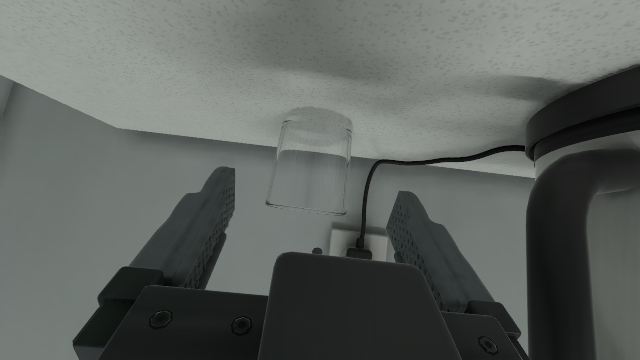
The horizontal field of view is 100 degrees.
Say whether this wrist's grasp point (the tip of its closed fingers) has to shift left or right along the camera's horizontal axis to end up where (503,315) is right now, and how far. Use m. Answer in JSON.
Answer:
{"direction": "right", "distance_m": 0.062}

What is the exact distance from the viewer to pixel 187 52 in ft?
0.601

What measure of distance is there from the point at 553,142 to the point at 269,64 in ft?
0.667

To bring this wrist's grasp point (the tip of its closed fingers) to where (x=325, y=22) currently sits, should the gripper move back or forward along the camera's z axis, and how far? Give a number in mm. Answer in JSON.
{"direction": "back", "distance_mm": 19}

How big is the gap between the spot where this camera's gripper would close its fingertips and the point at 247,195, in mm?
283

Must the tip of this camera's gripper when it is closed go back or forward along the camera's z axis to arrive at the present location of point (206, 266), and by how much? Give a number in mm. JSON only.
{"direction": "back", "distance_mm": 44}

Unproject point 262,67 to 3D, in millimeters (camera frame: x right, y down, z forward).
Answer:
(-41, -79, 189)

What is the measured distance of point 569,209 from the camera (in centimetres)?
11.8

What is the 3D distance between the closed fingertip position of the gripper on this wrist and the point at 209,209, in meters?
0.063

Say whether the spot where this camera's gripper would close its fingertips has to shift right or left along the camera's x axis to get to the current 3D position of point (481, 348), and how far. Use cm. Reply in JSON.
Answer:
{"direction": "right", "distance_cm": 4.2}

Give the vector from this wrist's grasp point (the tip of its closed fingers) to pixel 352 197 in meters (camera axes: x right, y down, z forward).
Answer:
(0.052, 0.015, 0.255)

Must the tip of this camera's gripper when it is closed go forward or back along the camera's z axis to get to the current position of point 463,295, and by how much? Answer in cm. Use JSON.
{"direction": "back", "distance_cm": 6.4}

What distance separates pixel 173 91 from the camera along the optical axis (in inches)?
9.84

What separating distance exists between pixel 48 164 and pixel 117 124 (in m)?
0.160

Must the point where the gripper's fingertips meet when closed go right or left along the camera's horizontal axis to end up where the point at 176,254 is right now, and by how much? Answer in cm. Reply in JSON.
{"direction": "left", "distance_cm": 4.5}

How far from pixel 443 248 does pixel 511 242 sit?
1.214 ft

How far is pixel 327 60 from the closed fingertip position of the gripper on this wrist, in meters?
0.089

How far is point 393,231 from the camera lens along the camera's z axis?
0.504 ft

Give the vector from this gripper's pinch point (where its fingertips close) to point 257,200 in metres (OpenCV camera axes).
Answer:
(-0.094, 0.020, 0.258)

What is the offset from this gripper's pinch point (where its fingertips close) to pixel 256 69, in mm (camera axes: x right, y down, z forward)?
(-43, -91, 35)
